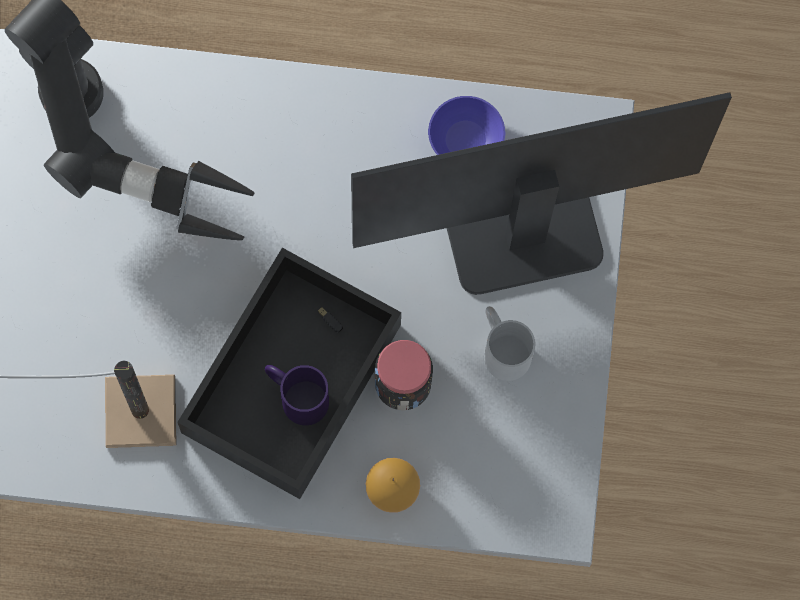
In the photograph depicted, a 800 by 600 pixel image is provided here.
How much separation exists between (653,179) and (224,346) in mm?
668

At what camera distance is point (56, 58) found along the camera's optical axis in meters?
3.375

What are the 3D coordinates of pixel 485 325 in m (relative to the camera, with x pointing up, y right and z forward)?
(-0.038, 0.127, 3.527)

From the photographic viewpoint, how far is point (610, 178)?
11.170ft

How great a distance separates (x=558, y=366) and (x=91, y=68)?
833mm

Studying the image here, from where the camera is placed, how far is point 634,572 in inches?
170.39

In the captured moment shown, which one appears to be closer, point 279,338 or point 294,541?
point 279,338

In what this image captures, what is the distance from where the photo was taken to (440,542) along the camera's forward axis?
135.44 inches

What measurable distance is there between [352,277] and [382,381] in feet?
0.713

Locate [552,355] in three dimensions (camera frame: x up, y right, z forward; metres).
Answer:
(-0.082, 0.225, 3.517)

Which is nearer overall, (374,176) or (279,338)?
(374,176)

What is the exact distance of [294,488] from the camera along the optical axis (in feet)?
11.122

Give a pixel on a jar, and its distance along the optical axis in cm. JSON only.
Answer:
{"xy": [403, 375], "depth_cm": 339.0}

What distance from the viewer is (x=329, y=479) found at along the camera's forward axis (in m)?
3.462

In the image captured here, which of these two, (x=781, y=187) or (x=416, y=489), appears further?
(x=781, y=187)

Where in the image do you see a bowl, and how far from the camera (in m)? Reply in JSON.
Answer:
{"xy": [464, 125], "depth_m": 3.606}

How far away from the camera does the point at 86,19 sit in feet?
15.083

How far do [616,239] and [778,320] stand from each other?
0.980m

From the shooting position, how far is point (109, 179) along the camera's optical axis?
11.257 ft
